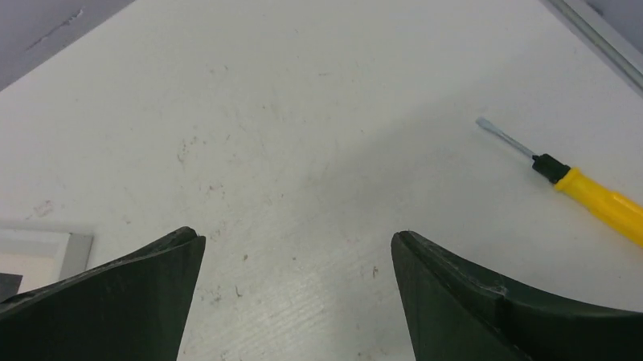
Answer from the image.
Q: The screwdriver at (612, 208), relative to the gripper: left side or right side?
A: right
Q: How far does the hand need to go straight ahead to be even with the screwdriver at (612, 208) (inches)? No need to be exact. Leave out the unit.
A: 2
